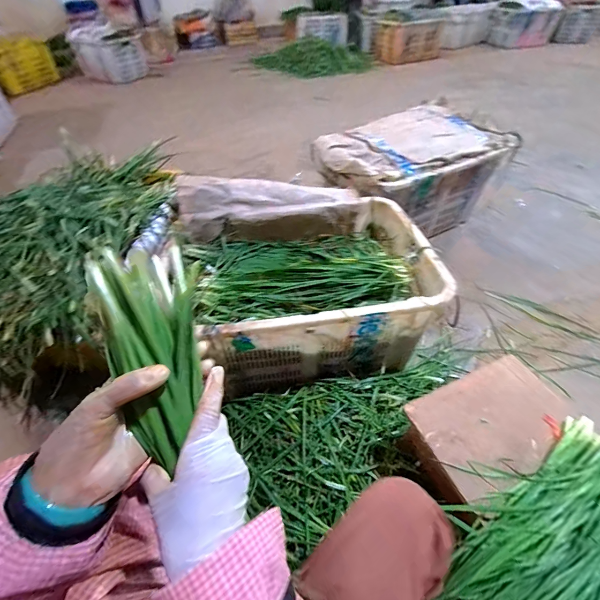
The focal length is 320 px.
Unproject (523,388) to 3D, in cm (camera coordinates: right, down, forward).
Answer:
(45.0, 17.8, 64.3)

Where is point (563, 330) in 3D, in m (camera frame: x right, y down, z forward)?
(0.890, 0.102, 1.076)

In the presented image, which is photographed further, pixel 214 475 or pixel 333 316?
pixel 333 316

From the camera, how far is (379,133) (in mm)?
1238

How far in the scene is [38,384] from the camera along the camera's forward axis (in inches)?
28.63

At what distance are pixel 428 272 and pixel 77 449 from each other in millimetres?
745

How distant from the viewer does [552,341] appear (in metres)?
1.055

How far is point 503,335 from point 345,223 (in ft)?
2.129

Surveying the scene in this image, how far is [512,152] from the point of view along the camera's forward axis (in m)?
1.263

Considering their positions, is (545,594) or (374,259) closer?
(545,594)

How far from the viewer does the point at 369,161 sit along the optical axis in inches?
42.55

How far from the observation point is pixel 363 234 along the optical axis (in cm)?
104.9

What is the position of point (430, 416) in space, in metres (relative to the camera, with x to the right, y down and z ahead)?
(0.251, 0.223, 0.611)

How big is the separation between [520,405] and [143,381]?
68.1cm

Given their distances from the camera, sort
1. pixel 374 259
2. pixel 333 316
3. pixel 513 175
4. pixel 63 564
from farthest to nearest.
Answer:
pixel 513 175, pixel 374 259, pixel 333 316, pixel 63 564

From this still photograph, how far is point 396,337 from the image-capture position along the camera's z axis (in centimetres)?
78.6

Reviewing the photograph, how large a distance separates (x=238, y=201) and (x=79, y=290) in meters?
0.479

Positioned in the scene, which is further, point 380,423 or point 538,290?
point 538,290

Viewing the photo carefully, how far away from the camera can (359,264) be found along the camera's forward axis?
0.848 meters

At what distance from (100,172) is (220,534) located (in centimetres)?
124.7

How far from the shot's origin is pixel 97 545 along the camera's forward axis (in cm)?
23.5

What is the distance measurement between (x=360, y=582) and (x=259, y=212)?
859mm

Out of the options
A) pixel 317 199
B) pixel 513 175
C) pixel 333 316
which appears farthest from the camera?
pixel 513 175
